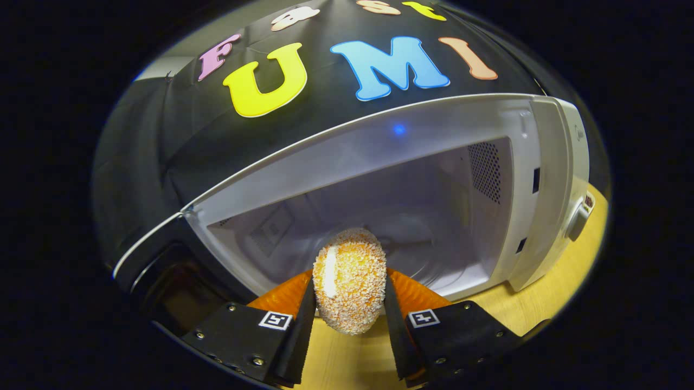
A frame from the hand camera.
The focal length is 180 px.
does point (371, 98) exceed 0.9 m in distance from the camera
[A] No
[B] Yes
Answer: [A]
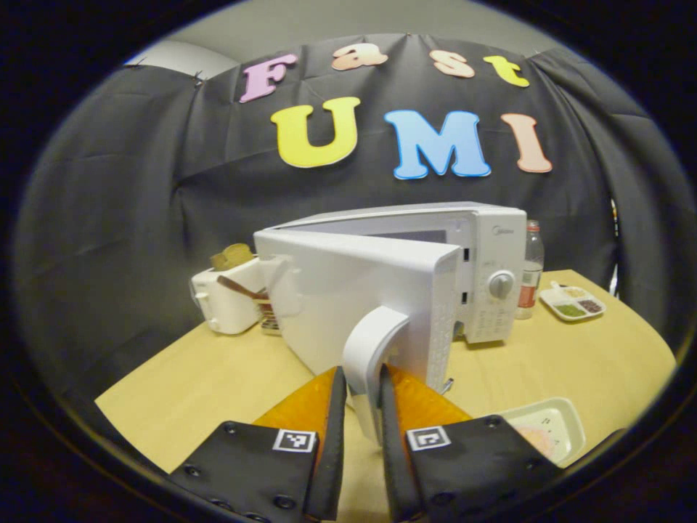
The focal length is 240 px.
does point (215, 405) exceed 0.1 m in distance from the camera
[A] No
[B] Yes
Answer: [B]
